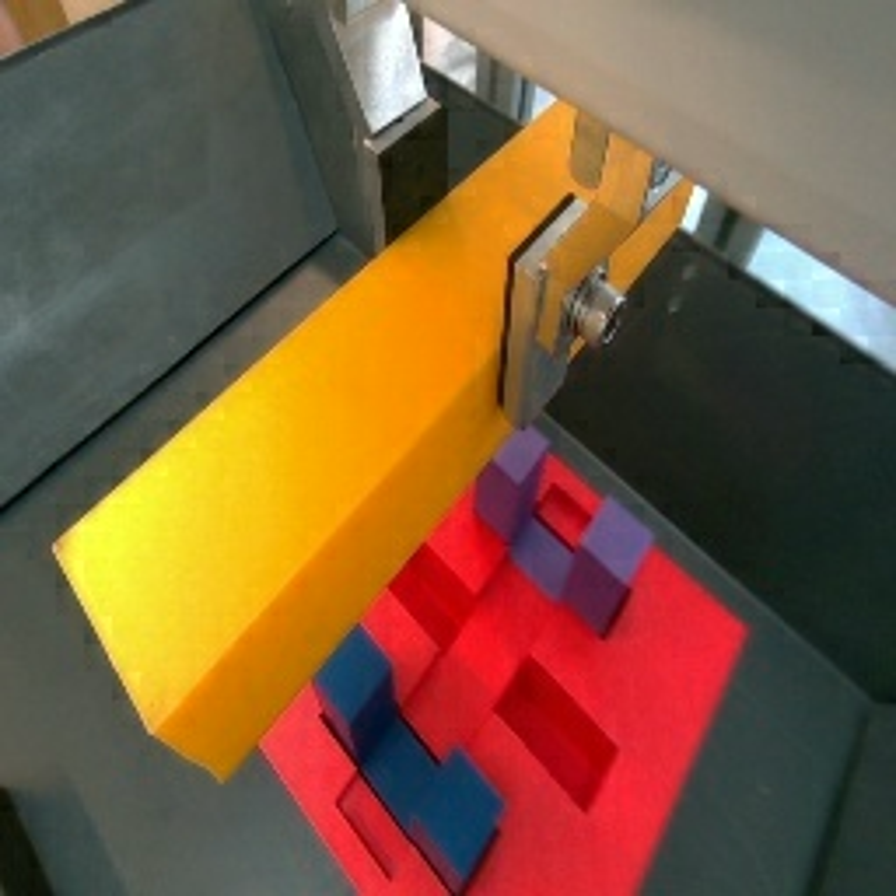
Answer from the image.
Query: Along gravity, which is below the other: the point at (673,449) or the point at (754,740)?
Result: the point at (754,740)
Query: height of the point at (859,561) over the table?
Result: around 0.070 m
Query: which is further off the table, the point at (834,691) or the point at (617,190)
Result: the point at (617,190)
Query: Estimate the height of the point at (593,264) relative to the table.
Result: around 0.298 m
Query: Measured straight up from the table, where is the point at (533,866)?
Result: around 0.054 m
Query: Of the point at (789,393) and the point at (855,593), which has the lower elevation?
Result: the point at (855,593)
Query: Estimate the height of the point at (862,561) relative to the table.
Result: around 0.071 m
